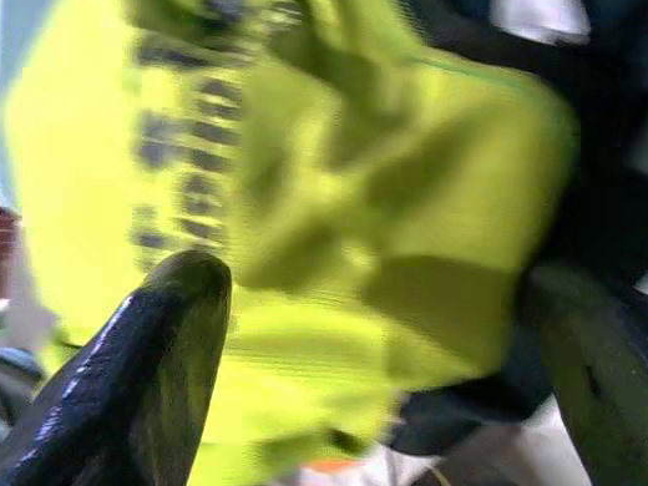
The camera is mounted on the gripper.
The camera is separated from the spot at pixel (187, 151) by 0.14 meters.
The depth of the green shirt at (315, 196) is 0.12 meters.
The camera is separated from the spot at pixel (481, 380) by 0.12 meters.
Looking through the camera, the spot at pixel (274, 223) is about 0.12 meters away.
